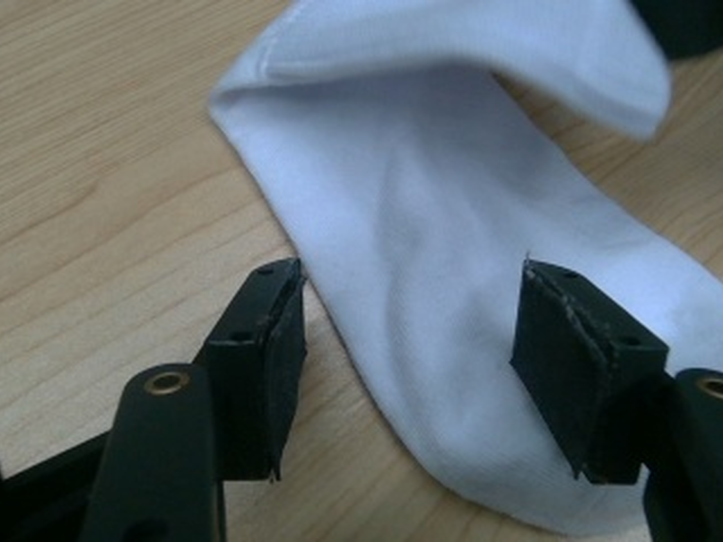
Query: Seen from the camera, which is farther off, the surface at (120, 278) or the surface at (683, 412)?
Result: surface at (120, 278)
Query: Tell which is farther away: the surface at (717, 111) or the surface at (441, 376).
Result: surface at (717, 111)
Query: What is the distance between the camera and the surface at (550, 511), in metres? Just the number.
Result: 0.080
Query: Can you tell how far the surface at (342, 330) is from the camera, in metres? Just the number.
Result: 0.096
